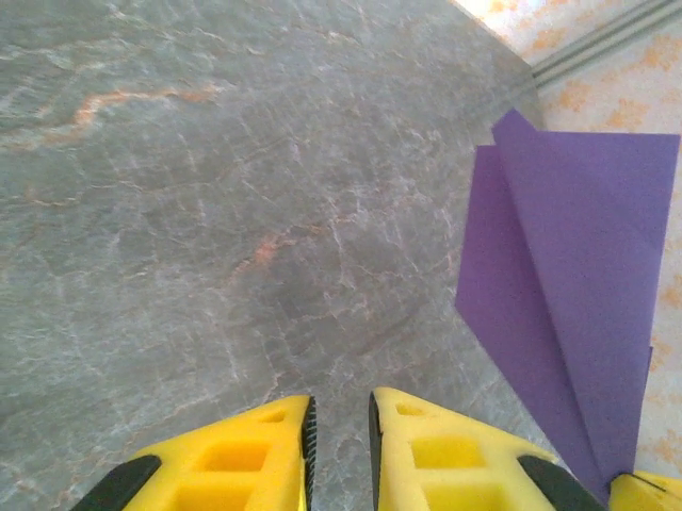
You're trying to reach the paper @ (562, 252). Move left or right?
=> right
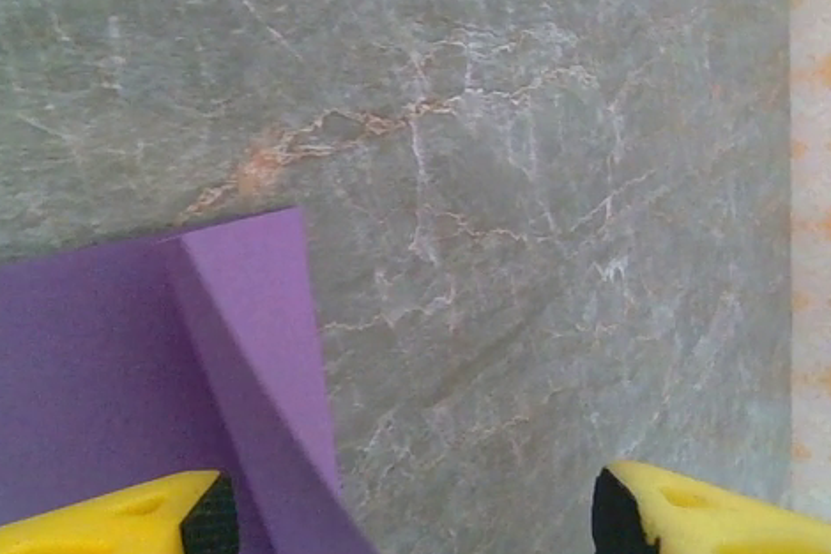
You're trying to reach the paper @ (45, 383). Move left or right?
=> left
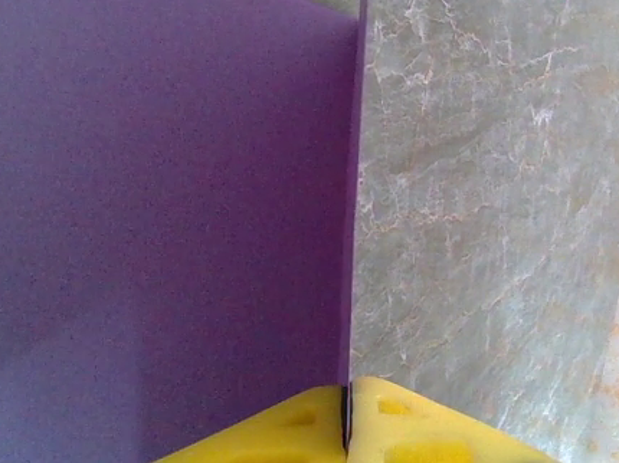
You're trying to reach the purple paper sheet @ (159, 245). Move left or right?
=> left
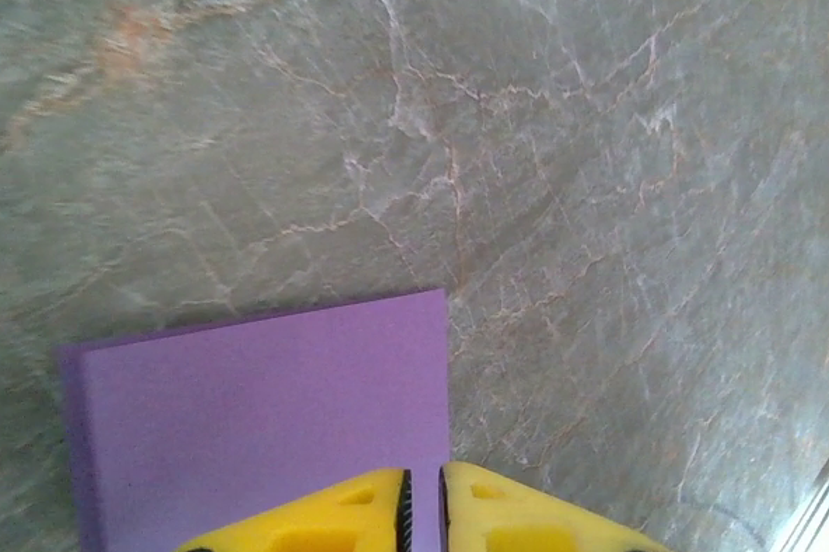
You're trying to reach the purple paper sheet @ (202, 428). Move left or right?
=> left
